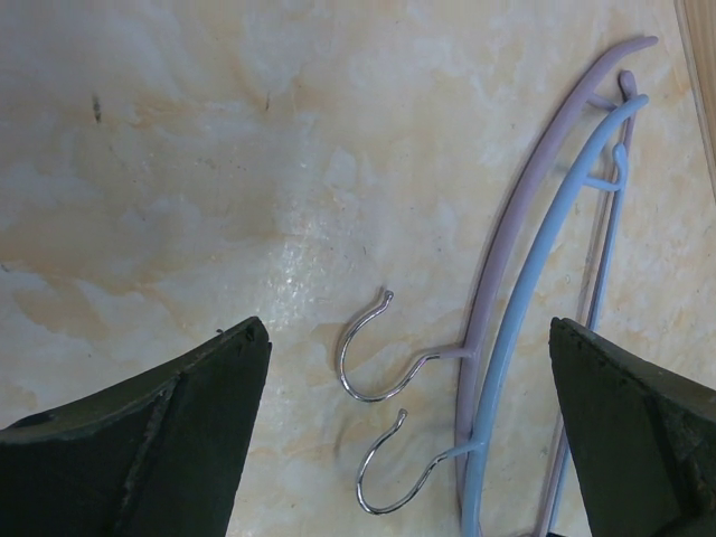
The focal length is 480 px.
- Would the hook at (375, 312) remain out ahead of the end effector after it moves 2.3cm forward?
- Yes
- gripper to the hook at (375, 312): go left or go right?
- Left
